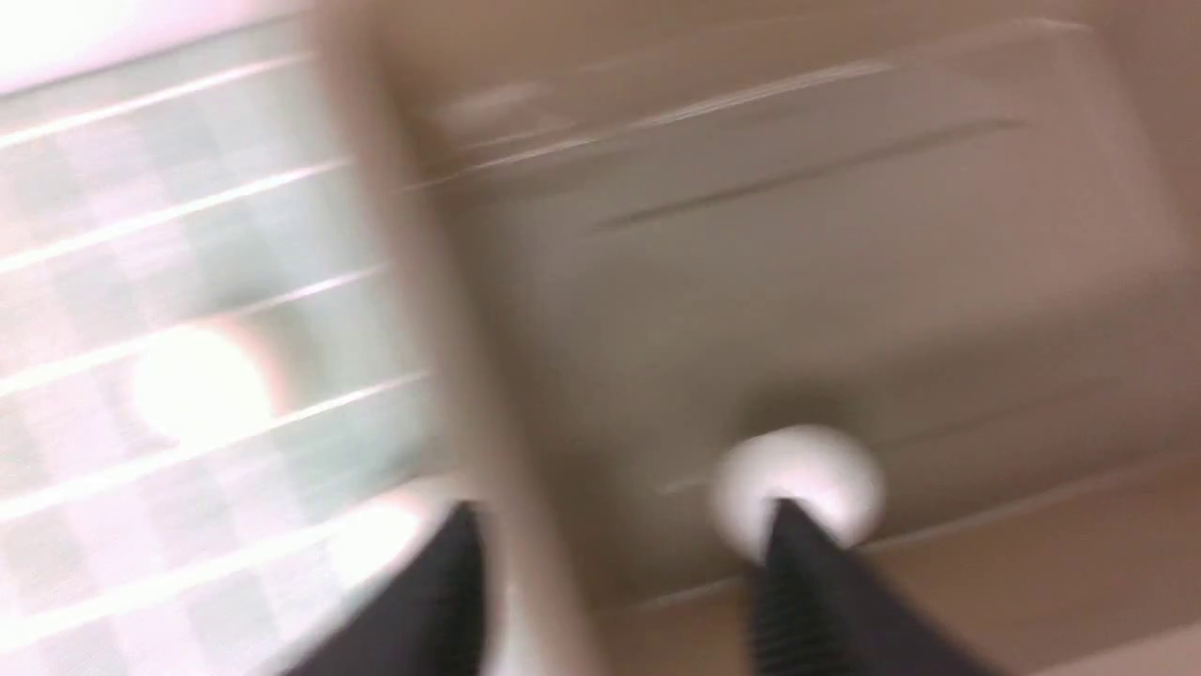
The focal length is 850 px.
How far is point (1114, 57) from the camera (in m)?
0.297
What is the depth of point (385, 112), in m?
0.256
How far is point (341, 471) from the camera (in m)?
0.277
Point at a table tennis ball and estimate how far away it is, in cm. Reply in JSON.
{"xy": [802, 463], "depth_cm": 25.6}
